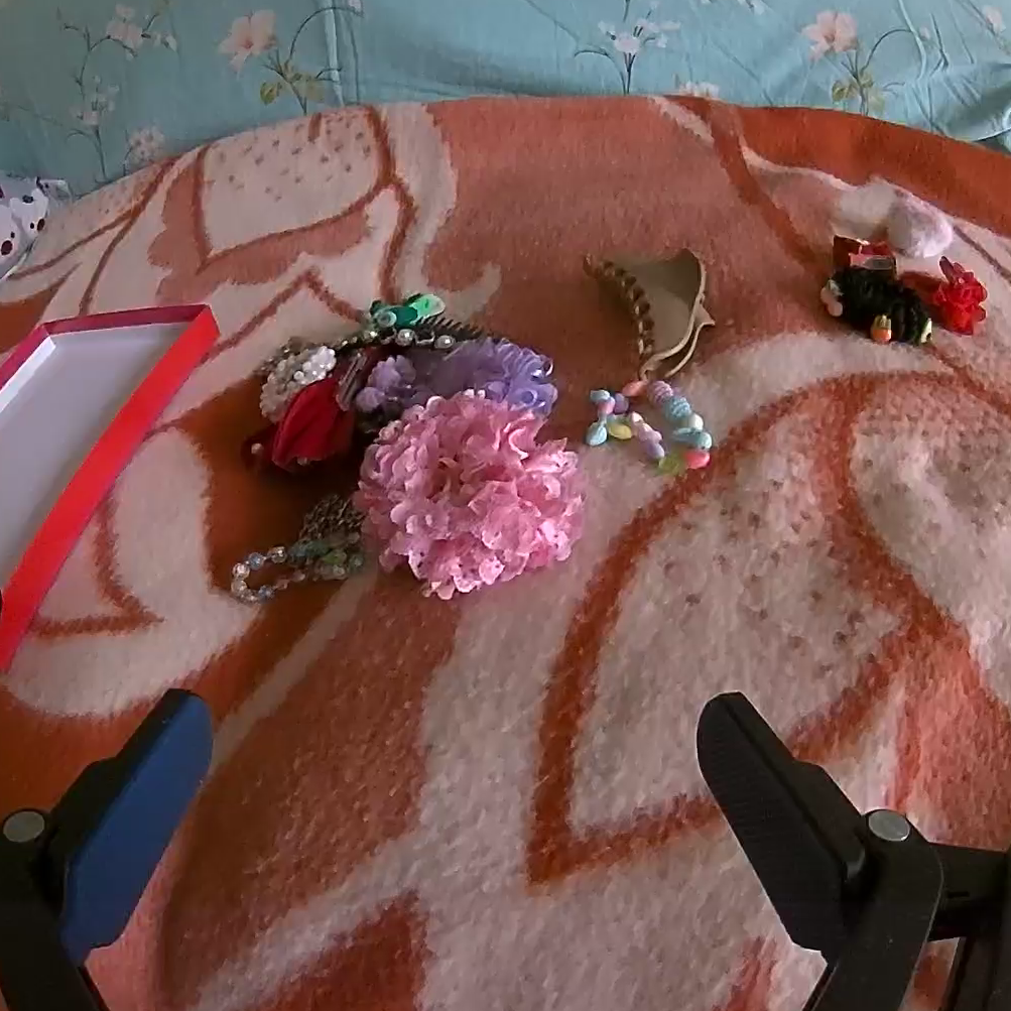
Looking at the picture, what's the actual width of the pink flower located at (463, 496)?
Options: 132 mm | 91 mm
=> 91 mm
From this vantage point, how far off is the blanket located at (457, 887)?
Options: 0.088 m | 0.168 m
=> 0.168 m
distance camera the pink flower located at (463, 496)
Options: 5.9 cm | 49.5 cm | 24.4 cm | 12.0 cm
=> 24.4 cm
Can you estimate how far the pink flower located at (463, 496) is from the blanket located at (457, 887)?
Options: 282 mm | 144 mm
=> 144 mm
